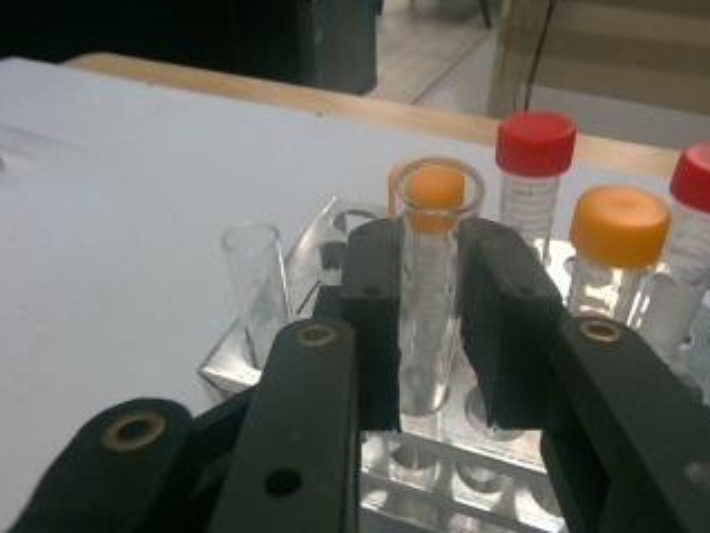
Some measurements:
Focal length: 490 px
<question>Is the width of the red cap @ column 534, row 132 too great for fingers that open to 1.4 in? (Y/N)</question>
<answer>N</answer>
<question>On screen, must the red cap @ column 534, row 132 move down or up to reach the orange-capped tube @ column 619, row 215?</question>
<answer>down</answer>
